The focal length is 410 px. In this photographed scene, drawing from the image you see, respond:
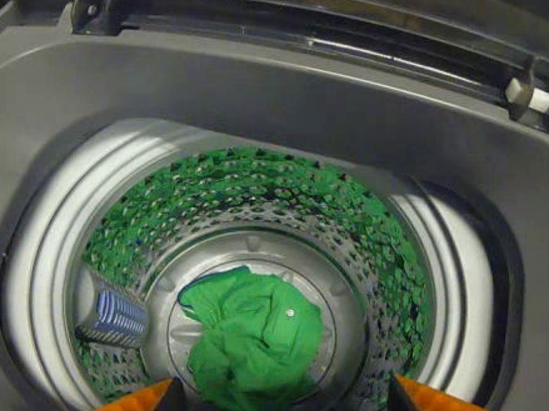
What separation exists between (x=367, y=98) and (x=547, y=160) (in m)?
0.096

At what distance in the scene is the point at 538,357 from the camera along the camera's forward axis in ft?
0.527

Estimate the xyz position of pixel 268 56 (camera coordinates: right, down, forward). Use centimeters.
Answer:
(-0.3, -7.2, 16.3)

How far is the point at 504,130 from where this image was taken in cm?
16.2

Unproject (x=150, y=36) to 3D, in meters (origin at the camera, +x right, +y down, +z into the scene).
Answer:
(-0.058, -0.090, 0.169)

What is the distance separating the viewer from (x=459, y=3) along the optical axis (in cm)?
15.5

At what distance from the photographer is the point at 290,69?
16.3 cm

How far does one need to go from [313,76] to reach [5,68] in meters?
0.153

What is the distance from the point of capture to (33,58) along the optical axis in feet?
0.550

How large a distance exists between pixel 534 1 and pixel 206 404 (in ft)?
0.887

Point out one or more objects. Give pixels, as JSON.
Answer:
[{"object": "drum", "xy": [56, 236]}, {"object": "crumpled green garment", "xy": [251, 344]}]

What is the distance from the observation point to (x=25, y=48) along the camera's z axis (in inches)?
6.57

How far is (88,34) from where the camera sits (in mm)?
172

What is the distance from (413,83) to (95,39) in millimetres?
150

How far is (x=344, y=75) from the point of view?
0.527ft
